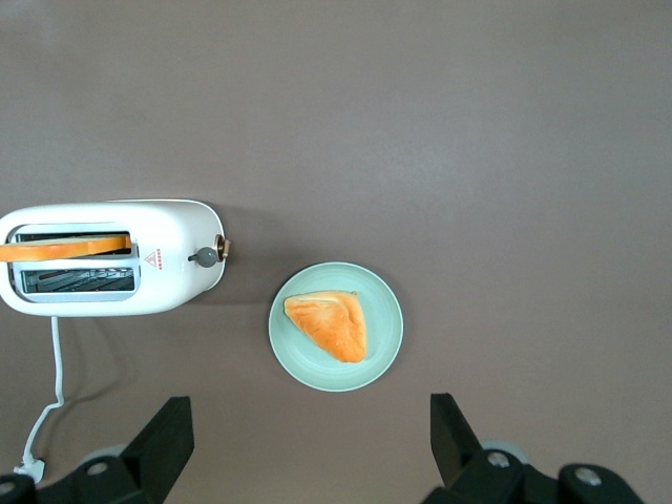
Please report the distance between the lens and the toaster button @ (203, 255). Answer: 47.5 centimetres
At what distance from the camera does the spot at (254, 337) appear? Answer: 62.7 centimetres
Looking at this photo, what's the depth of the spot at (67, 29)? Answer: 57.2 centimetres
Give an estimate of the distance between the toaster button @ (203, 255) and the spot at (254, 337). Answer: 20.1 centimetres
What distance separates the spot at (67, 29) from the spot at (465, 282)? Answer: 68.6 centimetres
